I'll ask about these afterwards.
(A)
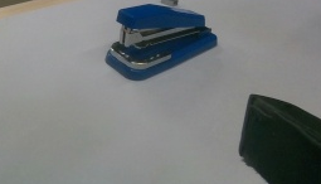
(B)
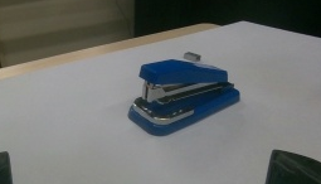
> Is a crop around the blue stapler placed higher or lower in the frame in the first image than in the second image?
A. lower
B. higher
B.
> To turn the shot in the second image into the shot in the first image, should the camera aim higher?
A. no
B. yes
A.
